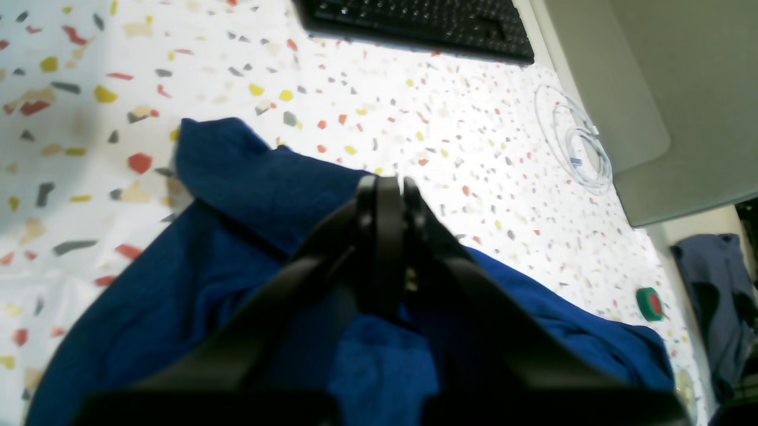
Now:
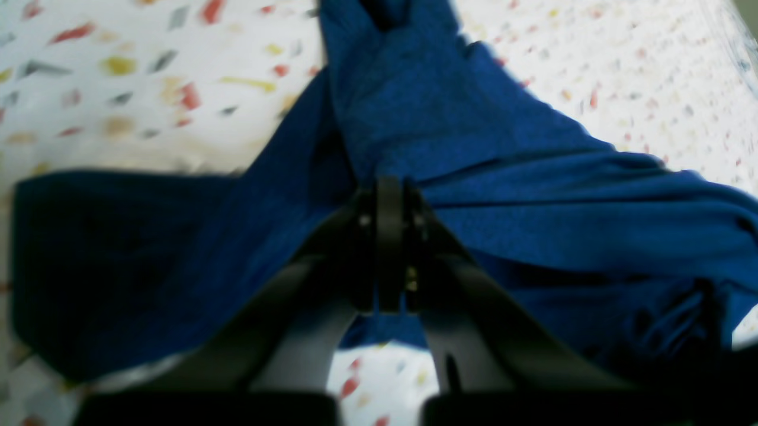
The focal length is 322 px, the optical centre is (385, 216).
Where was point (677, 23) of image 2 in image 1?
[500, 148]
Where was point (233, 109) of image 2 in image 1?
out of view
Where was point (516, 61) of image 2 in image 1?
hidden
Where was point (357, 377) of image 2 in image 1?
out of view
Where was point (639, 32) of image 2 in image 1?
[466, 167]
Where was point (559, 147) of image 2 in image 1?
[384, 322]
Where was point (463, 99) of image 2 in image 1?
hidden
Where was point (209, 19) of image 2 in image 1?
out of view
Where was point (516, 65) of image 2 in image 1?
hidden
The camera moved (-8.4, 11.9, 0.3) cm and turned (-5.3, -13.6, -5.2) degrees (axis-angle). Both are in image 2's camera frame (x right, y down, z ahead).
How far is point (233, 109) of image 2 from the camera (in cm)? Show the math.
Same point in image 1: out of view, so can't triangulate
Depth by eye: about 18.1 cm
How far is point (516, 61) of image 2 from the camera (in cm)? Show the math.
Same point in image 1: hidden, so can't triangulate
Depth by eye: about 26.8 cm
